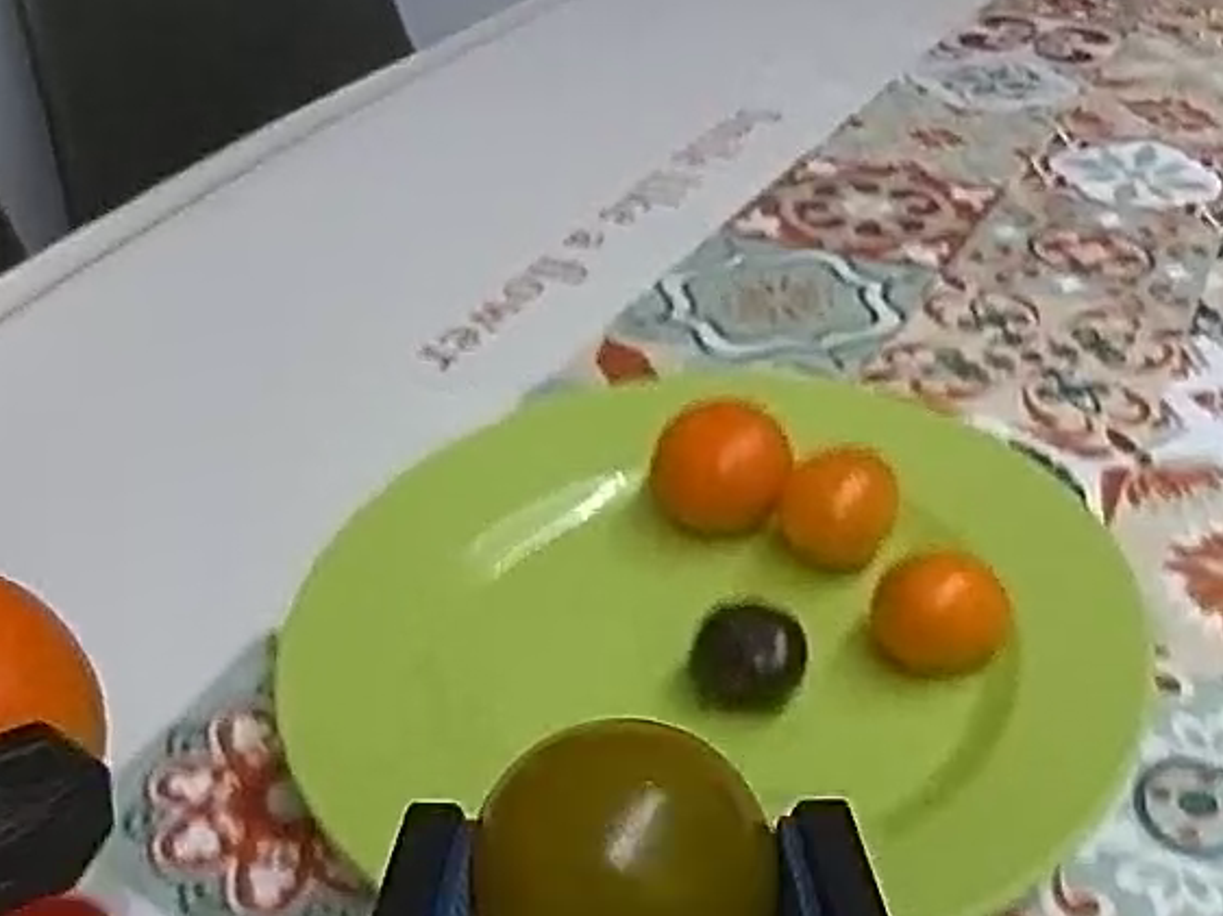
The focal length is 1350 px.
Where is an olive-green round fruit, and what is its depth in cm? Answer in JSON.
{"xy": [621, 862], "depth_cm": 10.7}
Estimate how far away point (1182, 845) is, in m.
0.286
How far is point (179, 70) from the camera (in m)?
1.083
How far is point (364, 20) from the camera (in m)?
1.220
